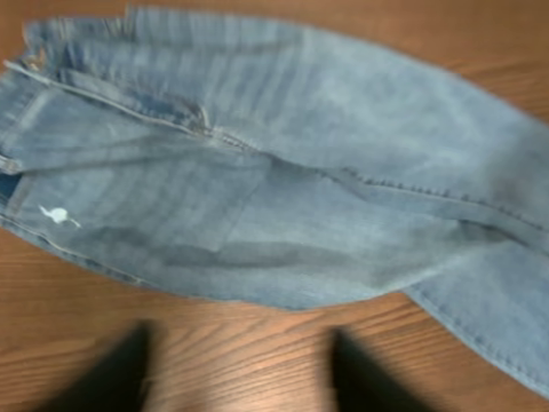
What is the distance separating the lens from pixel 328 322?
1.439 feet

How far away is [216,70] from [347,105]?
0.455 feet

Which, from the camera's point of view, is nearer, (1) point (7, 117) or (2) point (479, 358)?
(1) point (7, 117)

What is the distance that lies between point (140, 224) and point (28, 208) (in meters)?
0.107

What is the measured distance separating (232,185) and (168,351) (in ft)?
0.642

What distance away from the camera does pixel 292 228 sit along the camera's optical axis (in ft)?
1.401

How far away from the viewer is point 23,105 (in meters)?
0.291

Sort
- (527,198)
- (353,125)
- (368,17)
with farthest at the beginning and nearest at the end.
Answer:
1. (527,198)
2. (368,17)
3. (353,125)

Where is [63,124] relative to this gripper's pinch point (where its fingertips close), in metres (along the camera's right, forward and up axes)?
(-0.171, 0.207, 0.104)

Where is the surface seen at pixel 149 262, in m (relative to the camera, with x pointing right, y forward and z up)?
(-0.132, 0.380, -0.059)

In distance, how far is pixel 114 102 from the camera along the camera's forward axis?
0.320 metres

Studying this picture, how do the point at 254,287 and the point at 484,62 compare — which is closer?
the point at 254,287

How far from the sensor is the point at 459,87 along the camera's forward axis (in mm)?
431

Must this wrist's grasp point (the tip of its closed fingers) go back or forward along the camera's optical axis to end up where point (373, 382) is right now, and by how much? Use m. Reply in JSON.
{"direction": "back", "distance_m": 0.031}

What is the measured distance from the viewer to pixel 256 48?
0.345m

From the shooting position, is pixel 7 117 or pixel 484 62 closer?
pixel 7 117

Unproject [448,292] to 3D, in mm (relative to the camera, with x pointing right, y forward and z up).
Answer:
(211, 469, -105)

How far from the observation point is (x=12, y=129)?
286 millimetres

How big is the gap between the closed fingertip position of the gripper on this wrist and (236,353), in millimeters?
348

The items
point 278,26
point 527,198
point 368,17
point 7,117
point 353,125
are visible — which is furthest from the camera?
point 527,198

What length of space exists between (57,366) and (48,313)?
0.058 metres

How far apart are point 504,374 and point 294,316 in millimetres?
287

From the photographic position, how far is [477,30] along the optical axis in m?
0.482

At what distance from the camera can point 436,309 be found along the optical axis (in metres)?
0.465

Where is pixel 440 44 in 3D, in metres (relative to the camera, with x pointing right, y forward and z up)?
(0.202, 0.471, 0.198)

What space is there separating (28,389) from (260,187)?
1.075 ft

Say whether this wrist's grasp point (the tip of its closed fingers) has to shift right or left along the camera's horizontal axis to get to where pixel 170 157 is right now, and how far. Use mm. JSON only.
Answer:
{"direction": "left", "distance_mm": 91}
